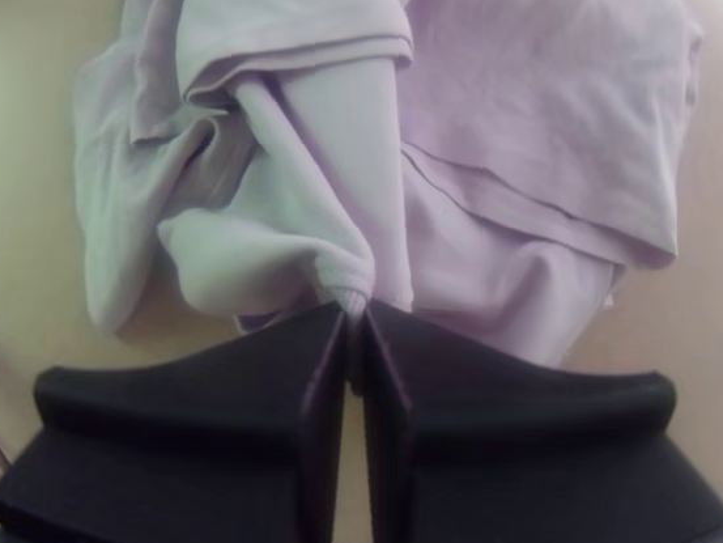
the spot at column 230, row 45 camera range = 5 in.
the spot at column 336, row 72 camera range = 5 in.
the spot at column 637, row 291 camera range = 10 in.
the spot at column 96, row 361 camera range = 10 in.
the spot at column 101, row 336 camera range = 10 in.
